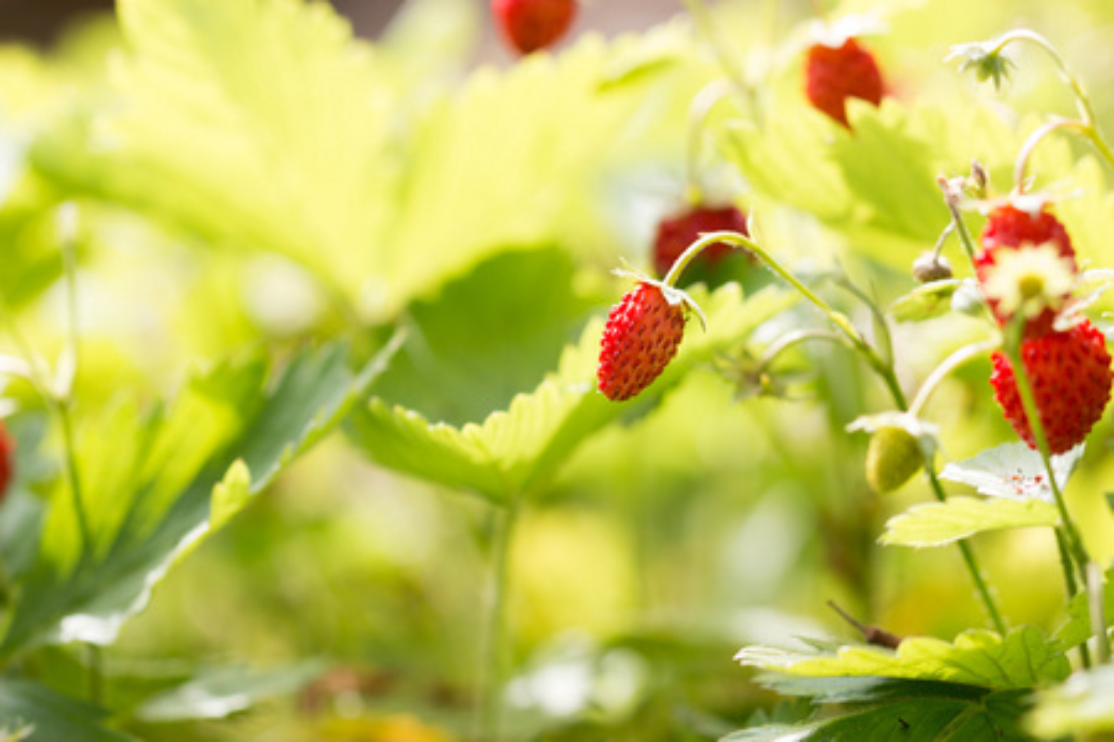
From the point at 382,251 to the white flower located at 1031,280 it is 189 mm.
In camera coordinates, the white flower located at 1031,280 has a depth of 226 mm.
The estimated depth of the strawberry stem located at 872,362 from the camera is 264 mm.
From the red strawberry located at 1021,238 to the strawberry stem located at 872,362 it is 33 mm.
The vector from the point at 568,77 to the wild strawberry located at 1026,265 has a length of 153 mm.
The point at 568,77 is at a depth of 366 mm.
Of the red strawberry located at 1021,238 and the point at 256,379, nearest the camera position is the red strawberry located at 1021,238.
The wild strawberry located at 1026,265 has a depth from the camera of 226 mm.
